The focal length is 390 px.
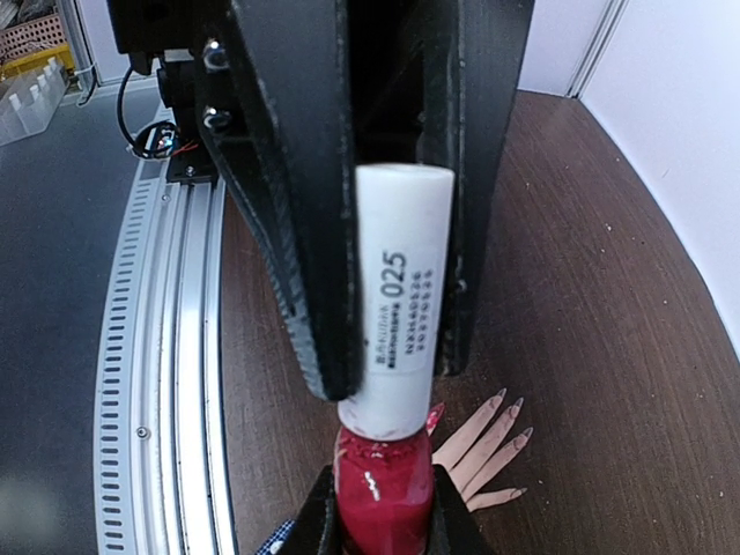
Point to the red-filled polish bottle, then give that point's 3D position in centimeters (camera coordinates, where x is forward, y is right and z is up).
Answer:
(382,491), at (6.2, 0.1, -3.8)

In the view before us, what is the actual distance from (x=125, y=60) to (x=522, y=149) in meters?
0.703

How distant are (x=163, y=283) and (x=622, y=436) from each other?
0.514 metres

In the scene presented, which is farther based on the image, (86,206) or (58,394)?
(86,206)

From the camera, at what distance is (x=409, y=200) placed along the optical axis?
0.049 m

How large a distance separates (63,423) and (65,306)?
0.128 metres

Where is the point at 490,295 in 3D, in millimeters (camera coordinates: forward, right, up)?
(416, 126, -22)

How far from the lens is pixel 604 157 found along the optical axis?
61.5 centimetres

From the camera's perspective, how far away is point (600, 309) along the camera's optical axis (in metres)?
0.427

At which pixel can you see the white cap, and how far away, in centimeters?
[399,301], 5.3 centimeters

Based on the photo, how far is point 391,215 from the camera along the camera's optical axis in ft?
0.163

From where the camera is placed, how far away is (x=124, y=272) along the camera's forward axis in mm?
365

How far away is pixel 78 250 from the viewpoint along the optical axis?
369 mm

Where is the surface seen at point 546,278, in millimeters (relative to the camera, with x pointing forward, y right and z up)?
(440, 204, -4)

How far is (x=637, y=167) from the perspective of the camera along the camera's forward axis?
63.8 centimetres

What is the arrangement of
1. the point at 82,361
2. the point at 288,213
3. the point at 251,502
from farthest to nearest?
the point at 82,361 → the point at 251,502 → the point at 288,213

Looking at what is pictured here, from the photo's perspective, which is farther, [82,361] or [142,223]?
[142,223]

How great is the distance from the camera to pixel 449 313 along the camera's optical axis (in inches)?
2.40

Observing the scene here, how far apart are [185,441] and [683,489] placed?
533 millimetres
